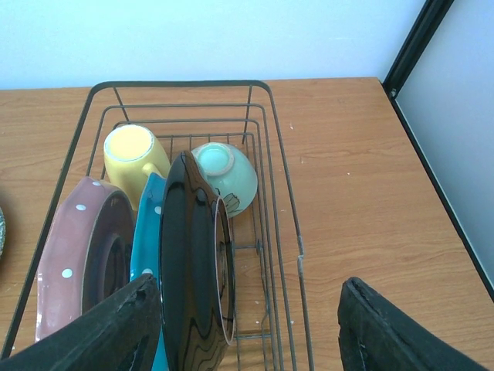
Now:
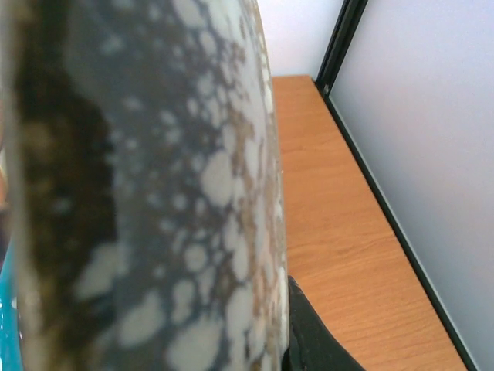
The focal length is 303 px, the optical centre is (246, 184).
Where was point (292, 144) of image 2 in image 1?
[359, 147]
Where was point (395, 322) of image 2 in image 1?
[464, 336]
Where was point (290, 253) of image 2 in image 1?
[356, 255]
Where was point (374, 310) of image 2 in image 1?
[441, 320]
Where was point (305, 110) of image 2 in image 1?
[372, 114]
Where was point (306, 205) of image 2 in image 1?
[372, 208]
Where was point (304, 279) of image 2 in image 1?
[369, 281]
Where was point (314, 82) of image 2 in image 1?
[382, 85]
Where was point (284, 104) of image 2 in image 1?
[351, 106]
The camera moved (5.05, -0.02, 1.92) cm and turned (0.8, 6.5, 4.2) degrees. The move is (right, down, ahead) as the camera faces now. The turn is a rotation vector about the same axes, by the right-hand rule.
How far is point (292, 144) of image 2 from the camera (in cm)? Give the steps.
Same point in image 1: (359, 147)
Lens distortion: small
Corrected for the turn = (359, 147) rotated by (-0.8, -6.5, -4.2) degrees = (318, 146)
Parallax in x = 318 - 292 = 26 px
Pixels from centre = 318 - 246 = 72 px
Depth = (focal length * move right - pixels from centre * move ahead) / parallax = (303 * 5.05 - 72 * 1.92) / 26 = (1530.15 - 138.24) / 26 = 1391.91 / 26 = 53.5 cm
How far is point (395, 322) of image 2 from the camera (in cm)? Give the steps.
Same point in image 1: (464, 336)
Lens distortion: small
Corrected for the turn = (464, 336) rotated by (-0.8, -6.5, -4.2) degrees = (426, 316)
Parallax in x = 426 - 395 = 31 px
Pixels from centre = 426 - 246 = 180 px
Depth = (focal length * move right - pixels from centre * move ahead) / parallax = (303 * 5.05 - 180 * 1.92) / 31 = (1530.15 - 345.6) / 31 = 1184.55 / 31 = 38.2 cm
